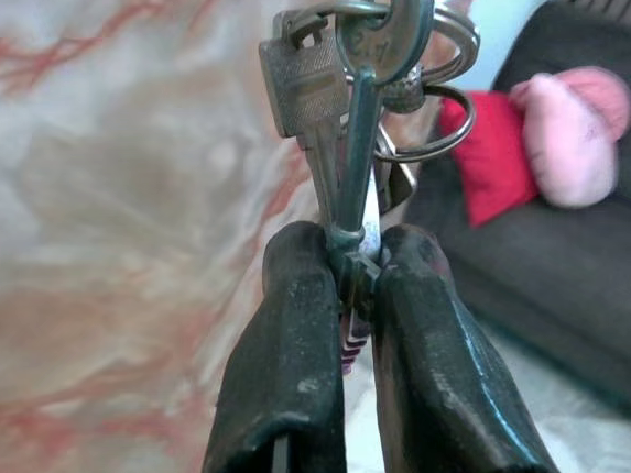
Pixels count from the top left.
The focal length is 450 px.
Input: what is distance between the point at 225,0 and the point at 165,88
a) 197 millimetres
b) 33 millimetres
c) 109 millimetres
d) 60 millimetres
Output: d)
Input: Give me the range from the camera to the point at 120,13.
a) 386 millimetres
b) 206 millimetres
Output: b)
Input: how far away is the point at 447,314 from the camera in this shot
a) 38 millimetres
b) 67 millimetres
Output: b)
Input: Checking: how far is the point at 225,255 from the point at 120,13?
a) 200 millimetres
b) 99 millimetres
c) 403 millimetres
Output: a)
